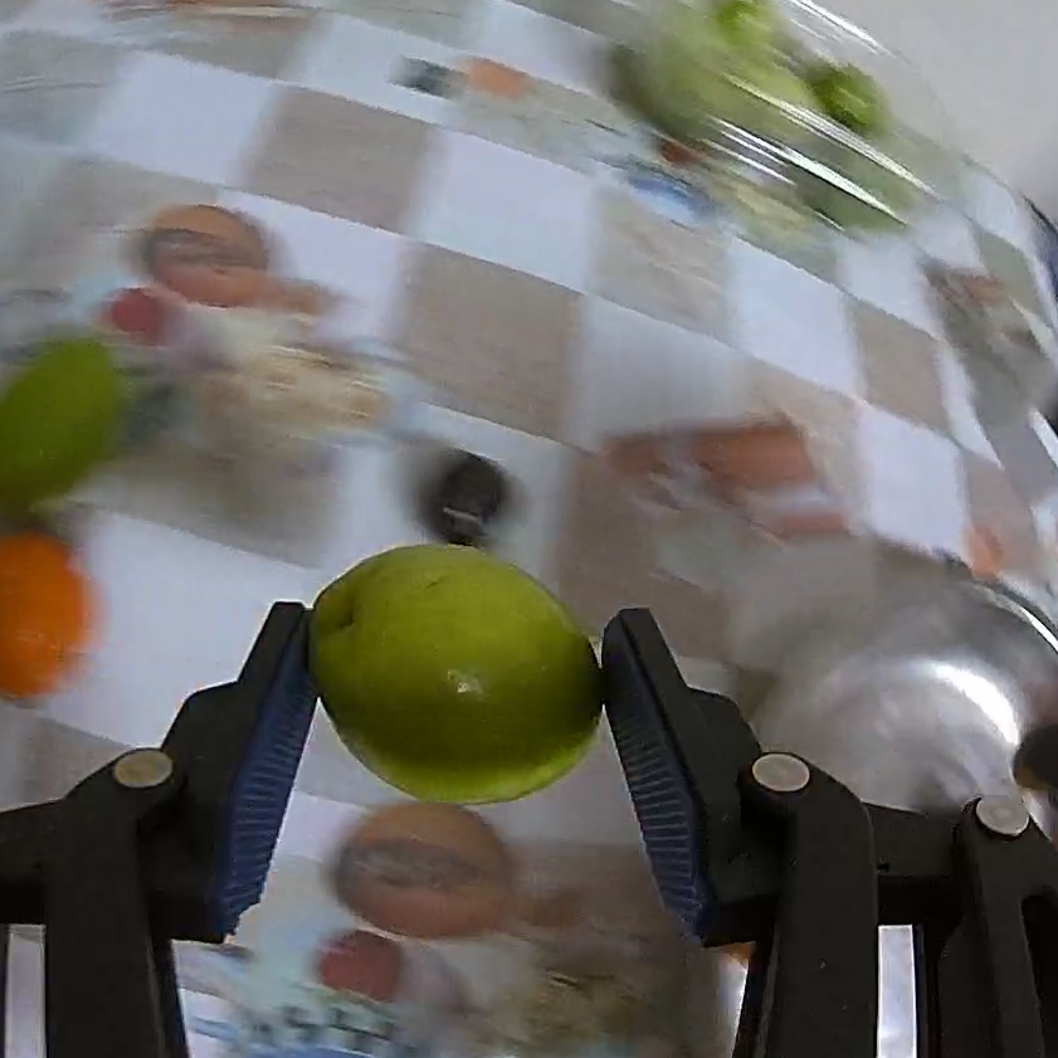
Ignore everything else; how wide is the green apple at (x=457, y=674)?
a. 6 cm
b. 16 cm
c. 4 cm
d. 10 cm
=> c.
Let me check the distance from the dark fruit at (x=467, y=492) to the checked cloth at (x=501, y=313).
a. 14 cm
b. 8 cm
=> b.
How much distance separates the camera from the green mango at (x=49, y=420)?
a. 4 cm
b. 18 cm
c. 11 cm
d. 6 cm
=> b.
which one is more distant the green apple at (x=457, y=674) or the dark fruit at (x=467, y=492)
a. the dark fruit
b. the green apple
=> a.
